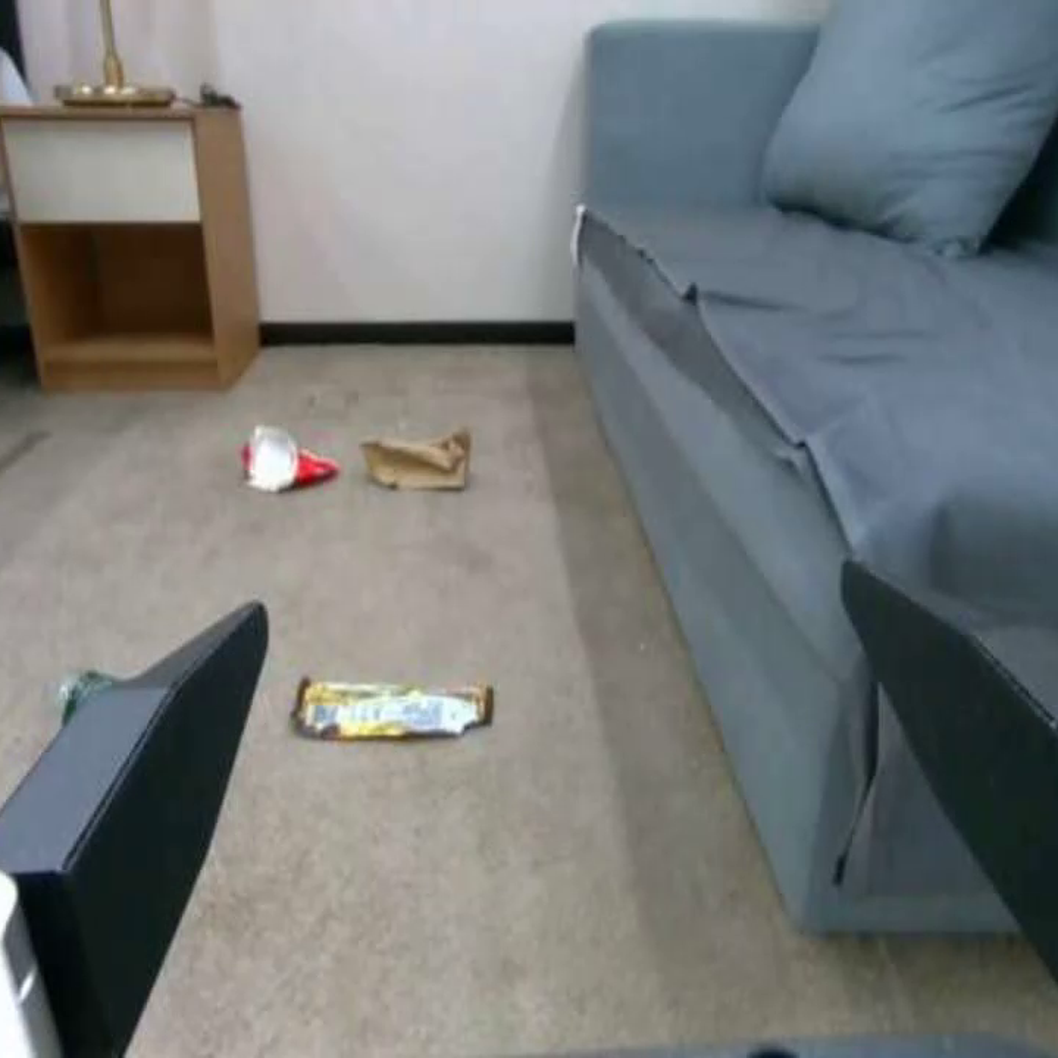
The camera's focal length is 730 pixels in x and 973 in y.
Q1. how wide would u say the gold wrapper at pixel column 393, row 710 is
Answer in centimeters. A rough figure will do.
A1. 6 cm.

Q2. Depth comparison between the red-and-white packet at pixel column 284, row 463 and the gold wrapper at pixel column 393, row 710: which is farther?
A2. The red-and-white packet.

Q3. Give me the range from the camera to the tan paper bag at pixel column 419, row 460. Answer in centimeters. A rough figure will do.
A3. 120 cm.

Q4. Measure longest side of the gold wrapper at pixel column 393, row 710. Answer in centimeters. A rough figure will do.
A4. 21 cm.

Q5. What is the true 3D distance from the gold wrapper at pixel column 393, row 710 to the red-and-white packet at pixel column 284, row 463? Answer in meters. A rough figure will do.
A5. 0.55 m.

